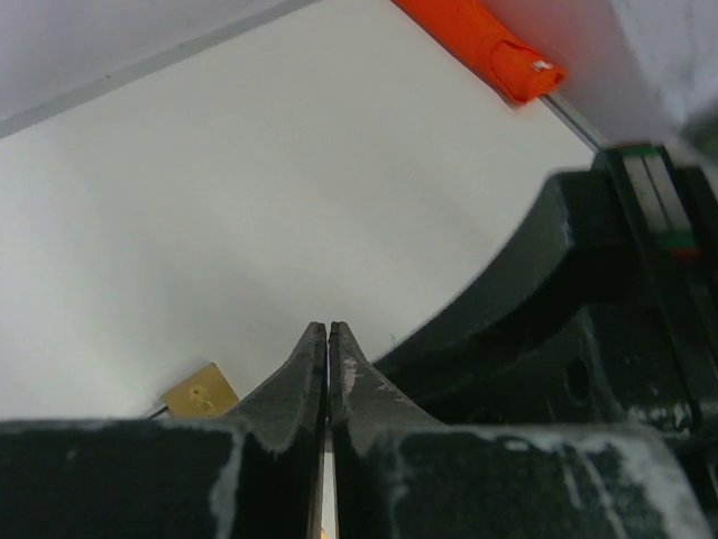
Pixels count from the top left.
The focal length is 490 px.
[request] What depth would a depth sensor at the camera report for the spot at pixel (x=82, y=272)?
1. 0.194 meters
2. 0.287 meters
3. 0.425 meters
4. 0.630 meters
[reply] 3
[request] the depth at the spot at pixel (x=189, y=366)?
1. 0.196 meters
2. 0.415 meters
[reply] 2
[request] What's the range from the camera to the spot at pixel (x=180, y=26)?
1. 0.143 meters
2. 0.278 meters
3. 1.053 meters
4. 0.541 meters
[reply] 4
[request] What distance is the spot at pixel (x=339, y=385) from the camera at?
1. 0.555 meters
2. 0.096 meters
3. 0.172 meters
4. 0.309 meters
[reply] 2
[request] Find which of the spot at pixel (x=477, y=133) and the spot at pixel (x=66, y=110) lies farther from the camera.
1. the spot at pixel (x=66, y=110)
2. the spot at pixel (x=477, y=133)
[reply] 2
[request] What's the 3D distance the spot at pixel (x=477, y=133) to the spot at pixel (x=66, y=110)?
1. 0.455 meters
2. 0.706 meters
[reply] 1
